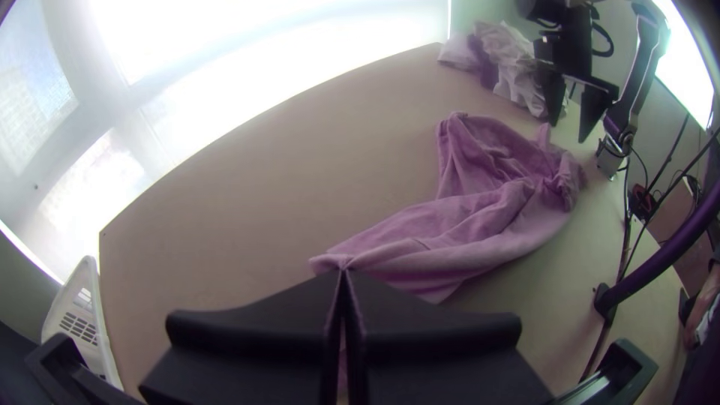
Input: Quick one: depth of the spot at (165, 301)? (in cm) Tell me briefly.
Output: Around 29.2 centimeters.
Input: Quick one: depth of the spot at (284, 173)? (in cm) Tell me briefly.
Output: Around 41.6 centimeters.
Input: Quick one: depth of the spot at (463, 150)? (in cm) Tell me briefly.
Output: Around 37.2 centimeters.
Input: Quick one: depth of the spot at (263, 73)? (in cm) Tell me briefly.
Output: Around 62.6 centimeters.
Input: Quick one: depth of the spot at (241, 41)? (in cm) Tell me briefly.
Output: Around 52.9 centimeters.
